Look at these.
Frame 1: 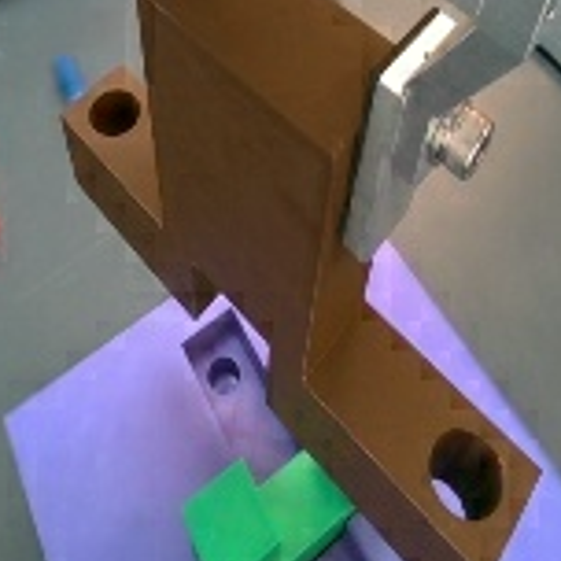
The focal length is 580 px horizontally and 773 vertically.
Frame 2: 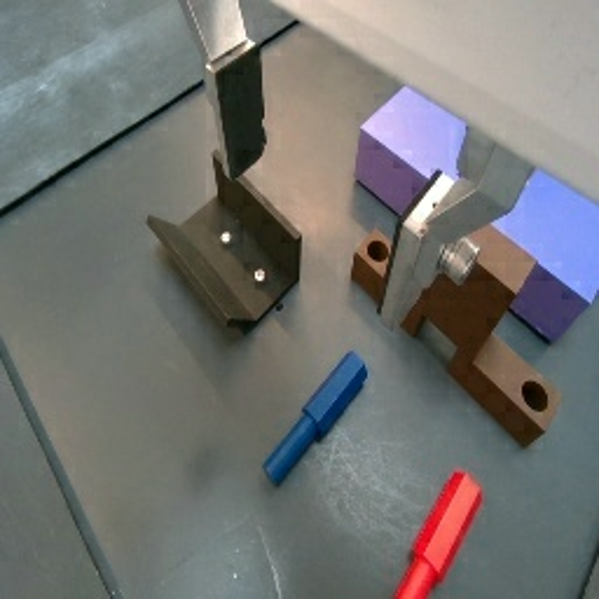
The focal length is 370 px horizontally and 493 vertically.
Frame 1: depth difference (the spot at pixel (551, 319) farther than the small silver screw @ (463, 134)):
28.2cm
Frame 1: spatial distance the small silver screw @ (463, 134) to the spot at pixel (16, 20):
51.3cm
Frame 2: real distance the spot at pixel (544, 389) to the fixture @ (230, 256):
27.7cm
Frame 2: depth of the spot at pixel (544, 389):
27.4cm
